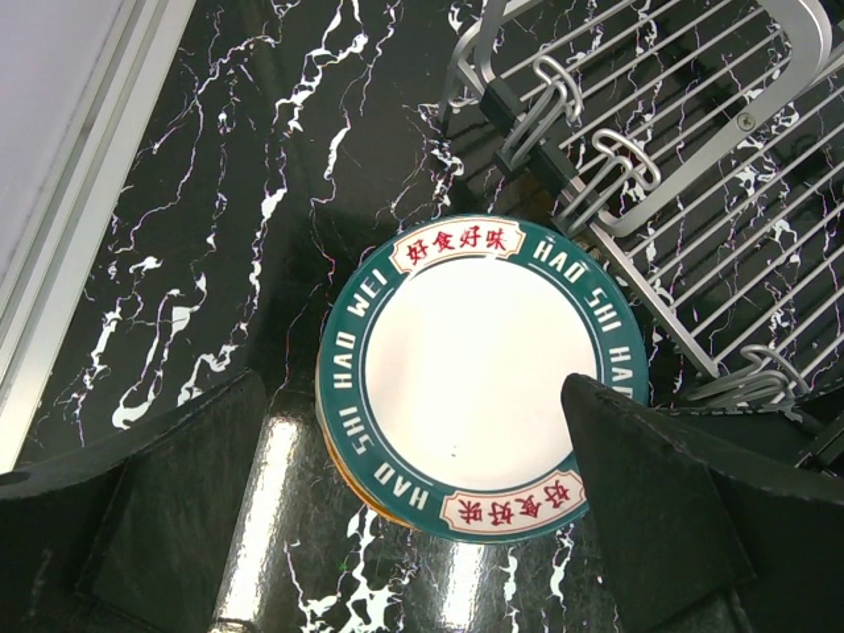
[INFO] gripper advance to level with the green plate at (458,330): 127 mm
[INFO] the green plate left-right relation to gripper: Right
